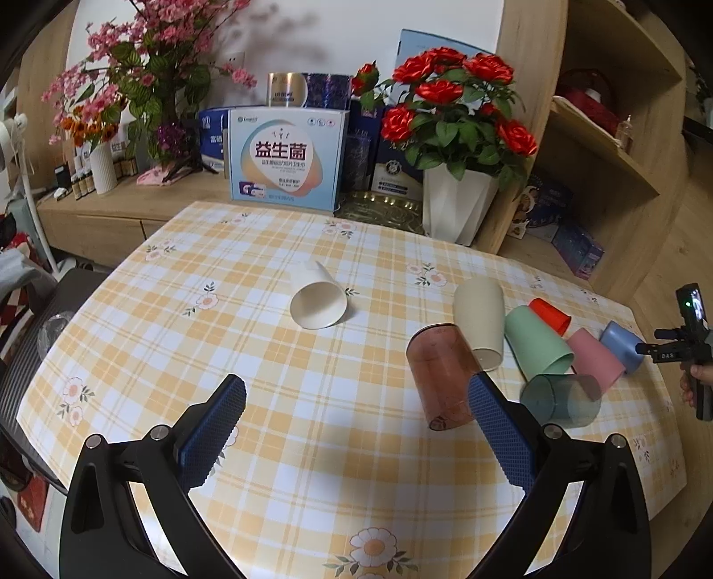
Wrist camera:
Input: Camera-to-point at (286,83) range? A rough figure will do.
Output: Roughly 510 millimetres from the viewpoint.
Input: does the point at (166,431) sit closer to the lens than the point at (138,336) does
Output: yes
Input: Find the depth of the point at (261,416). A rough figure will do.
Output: Around 231 millimetres.
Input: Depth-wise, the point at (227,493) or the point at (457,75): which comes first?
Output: That's the point at (227,493).
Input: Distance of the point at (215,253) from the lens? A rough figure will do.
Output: Roughly 403 millimetres.
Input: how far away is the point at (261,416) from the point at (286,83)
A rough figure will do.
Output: Estimated: 701 millimetres.
